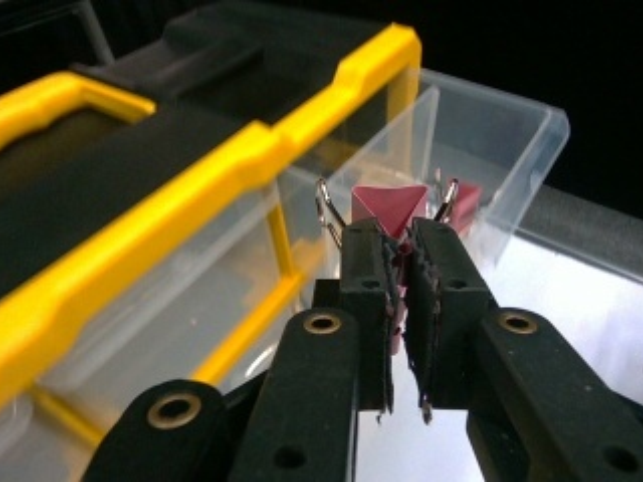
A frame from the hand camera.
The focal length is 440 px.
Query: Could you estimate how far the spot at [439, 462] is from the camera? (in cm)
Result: approximately 38 centimeters
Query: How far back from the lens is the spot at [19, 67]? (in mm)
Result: approximately 1391 millimeters
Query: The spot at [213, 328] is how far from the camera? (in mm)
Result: approximately 219 millimeters
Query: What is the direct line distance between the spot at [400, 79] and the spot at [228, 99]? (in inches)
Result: approximately 4 inches
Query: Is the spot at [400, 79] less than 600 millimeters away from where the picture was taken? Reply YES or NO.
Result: YES
